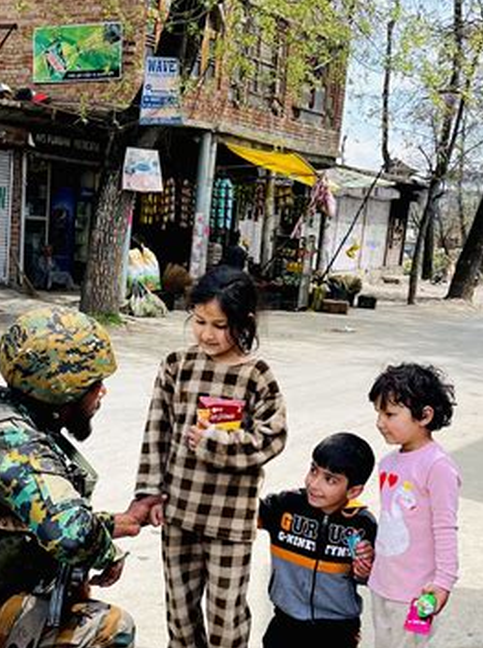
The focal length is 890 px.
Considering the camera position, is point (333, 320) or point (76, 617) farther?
point (333, 320)

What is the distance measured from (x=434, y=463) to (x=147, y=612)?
170cm

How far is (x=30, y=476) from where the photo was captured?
219 cm

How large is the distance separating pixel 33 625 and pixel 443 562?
4.03 feet

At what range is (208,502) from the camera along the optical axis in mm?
2904

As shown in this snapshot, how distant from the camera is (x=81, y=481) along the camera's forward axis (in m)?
2.43

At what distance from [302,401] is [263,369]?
5740mm

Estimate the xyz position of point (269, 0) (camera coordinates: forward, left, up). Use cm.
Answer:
(1086, -34, 395)

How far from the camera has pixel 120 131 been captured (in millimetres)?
12452

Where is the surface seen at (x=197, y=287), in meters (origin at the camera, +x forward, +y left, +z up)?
(2.88, 0.14, 0.12)

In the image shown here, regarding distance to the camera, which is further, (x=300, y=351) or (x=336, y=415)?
(x=300, y=351)

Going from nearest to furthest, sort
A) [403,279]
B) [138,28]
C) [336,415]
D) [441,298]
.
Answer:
[336,415], [138,28], [441,298], [403,279]

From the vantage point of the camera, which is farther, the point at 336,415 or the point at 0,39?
the point at 0,39

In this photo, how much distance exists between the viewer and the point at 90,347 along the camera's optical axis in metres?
2.40

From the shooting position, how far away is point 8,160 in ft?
52.0

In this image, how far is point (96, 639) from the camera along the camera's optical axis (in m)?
2.54

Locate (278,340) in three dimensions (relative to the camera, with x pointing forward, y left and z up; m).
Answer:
(13.20, -0.55, -0.25)

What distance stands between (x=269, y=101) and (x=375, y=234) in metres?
12.9

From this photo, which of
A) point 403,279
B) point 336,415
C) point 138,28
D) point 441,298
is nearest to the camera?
point 336,415

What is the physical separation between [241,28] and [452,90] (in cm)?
544

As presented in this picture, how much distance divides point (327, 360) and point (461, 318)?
8.49 meters

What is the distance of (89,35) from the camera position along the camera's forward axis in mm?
15609

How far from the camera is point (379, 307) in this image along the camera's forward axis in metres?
20.5
